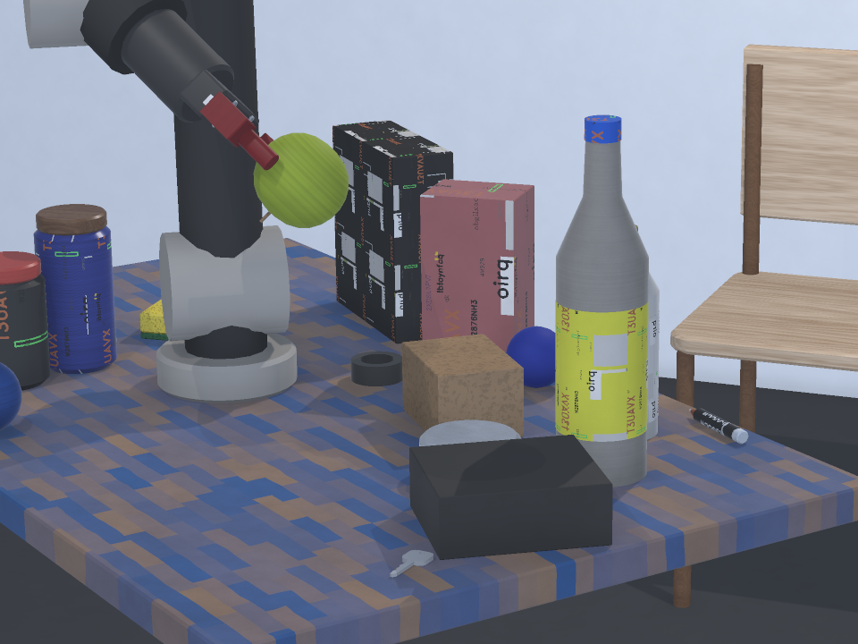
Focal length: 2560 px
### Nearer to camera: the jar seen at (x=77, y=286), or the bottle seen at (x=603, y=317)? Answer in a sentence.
I'd say the bottle.

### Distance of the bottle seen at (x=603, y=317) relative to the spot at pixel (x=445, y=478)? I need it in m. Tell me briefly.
Around 0.20 metres, point to point.

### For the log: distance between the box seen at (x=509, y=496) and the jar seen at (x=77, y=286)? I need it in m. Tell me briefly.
Roughly 0.61 metres.

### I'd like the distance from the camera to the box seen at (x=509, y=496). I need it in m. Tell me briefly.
Around 1.95 metres.

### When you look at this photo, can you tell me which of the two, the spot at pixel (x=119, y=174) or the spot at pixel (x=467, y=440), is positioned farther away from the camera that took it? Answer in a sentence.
I'd go with the spot at pixel (x=119, y=174).

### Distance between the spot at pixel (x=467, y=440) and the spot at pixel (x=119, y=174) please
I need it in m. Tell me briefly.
3.67 metres

